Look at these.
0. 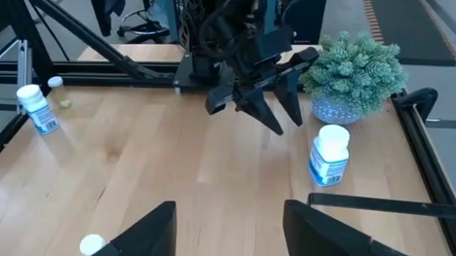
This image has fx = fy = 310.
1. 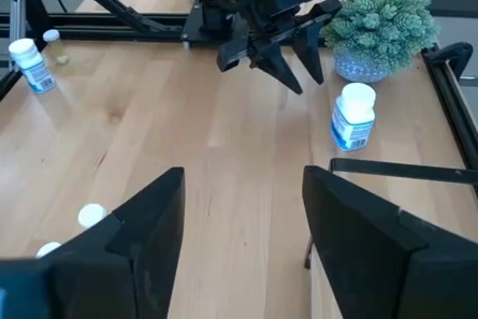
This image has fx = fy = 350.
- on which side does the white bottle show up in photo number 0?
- Right
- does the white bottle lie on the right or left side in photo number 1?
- Right
